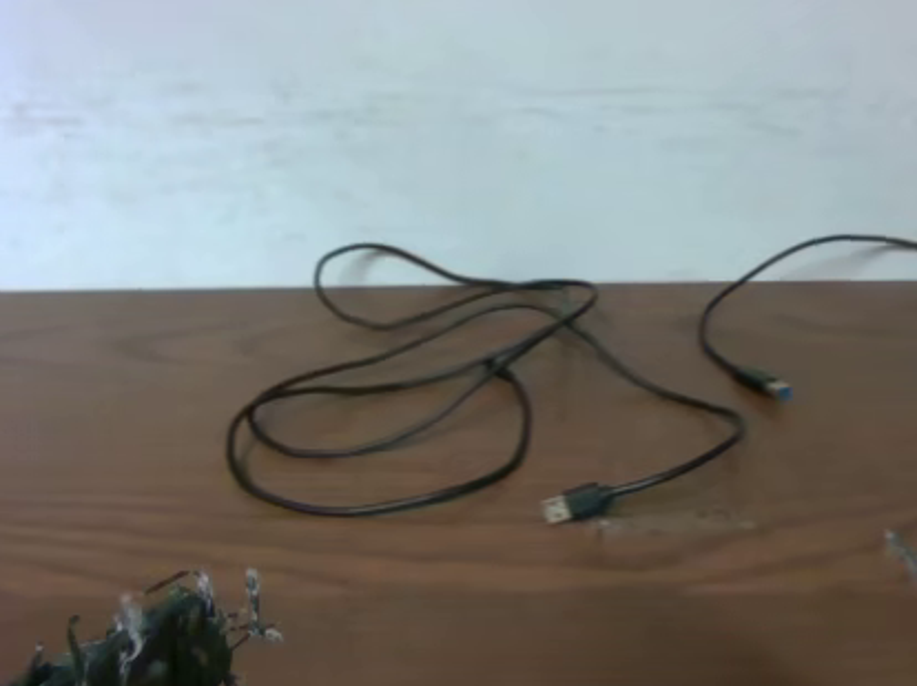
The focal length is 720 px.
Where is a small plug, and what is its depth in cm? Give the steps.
Location: (583, 503)
Opposite edges: (542, 512), (611, 495)
Span in pixels = √((611 − 542)² + (512 − 495)²) = 71 px
Actual span ≈ 3.6 cm
Distance from the camera = focal length × actual span ÷ span in pixels = 720 × 3.6 ÷ 71 = 36.5 cm
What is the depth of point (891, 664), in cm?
28.6
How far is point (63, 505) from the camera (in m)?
0.376
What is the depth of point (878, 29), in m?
0.511
